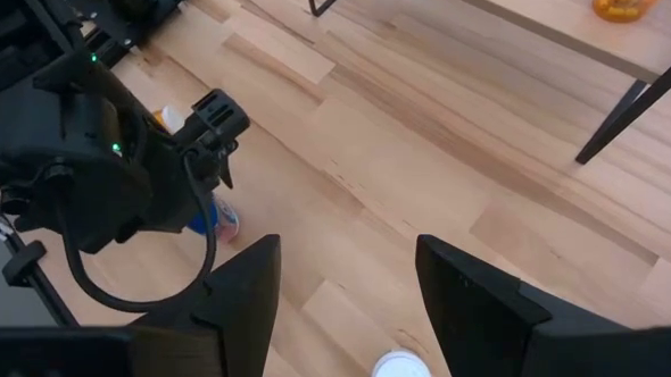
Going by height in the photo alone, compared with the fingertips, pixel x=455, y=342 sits lower.
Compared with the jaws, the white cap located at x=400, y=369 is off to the right.
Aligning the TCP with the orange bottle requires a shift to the right.
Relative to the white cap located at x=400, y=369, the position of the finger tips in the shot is higher.
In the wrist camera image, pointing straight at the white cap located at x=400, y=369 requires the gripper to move down.
